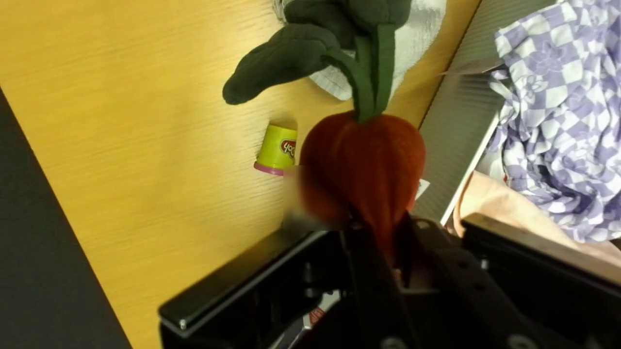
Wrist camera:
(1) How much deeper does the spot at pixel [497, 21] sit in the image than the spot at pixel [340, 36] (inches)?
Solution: About 8.8 inches.
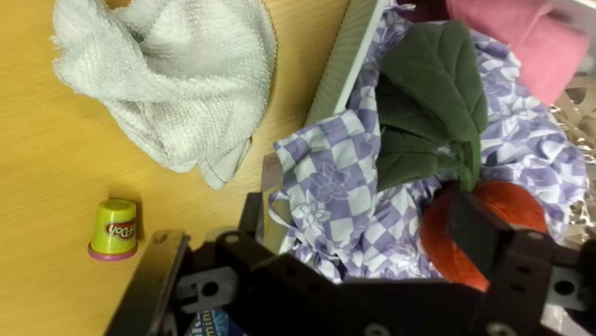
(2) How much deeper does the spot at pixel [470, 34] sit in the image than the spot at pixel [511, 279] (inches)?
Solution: About 5.3 inches.
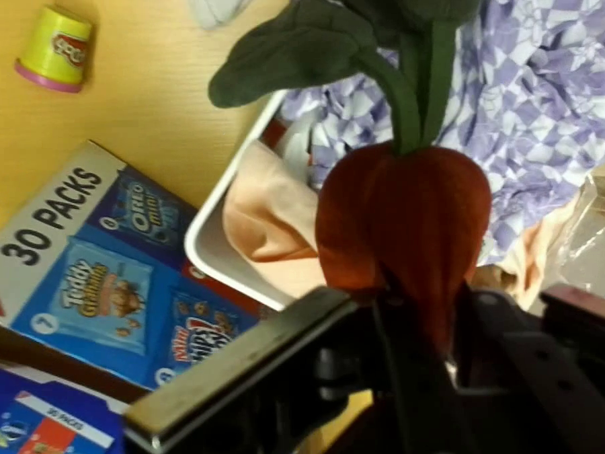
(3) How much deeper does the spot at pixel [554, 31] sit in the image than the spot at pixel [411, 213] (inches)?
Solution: About 5.6 inches.
